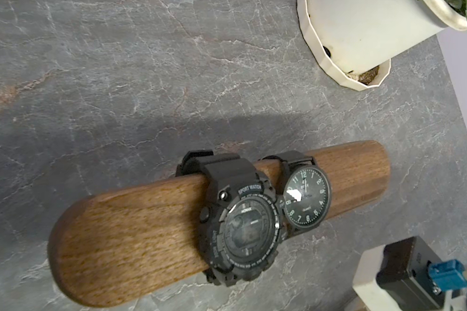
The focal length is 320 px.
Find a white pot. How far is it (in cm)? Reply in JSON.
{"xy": [368, 18], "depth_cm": 33.7}
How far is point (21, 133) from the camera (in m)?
0.206
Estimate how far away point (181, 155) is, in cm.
26.5
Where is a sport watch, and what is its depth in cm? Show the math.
Position in the image: (239, 237)
Endpoints: (199, 222), (276, 199)
Span in the image = √((276 - 199)² + (222 - 199)²) = 80 px
Physical span ≈ 4.4 cm
Distance = focal length × physical span / span in the image = 320 × 4.4 / 80 = 17.6 cm
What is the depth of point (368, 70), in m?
0.448
